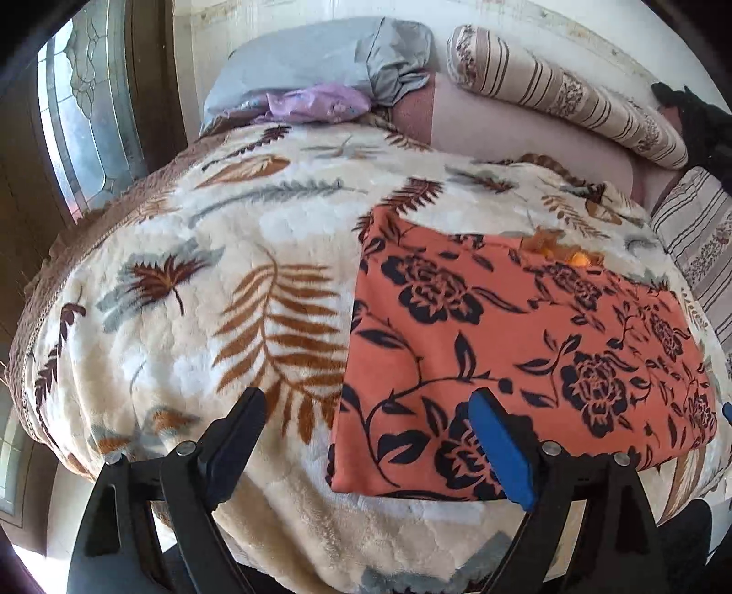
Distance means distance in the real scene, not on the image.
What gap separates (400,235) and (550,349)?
0.163 meters

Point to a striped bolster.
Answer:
(563, 92)

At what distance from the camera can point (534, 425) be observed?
0.137m

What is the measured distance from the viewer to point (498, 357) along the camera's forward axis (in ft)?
0.550

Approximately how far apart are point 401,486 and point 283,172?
1.436ft

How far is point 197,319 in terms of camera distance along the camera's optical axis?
0.194 metres

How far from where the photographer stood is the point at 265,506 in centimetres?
12.0

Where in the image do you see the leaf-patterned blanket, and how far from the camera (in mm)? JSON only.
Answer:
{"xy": [206, 283], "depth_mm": 220}

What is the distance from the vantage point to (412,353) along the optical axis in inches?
6.32

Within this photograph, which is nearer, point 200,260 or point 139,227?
point 200,260

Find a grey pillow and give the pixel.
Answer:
[320,60]

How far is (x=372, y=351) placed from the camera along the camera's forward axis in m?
0.157

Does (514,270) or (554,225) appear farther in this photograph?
(554,225)

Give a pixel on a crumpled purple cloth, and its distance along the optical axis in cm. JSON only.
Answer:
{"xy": [316, 103], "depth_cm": 46.0}

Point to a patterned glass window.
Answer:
(83,114)

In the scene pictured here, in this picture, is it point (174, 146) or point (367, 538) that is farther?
point (174, 146)

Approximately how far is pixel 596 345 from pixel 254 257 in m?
0.316

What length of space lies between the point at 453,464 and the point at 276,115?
671mm

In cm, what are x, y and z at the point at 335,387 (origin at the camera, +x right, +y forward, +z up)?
(-1.8, 17.0, -4.6)

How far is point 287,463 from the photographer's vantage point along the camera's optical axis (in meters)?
0.136

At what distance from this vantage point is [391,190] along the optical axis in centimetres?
36.0

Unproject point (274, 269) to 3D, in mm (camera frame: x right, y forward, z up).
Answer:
(-78, 232, 39)
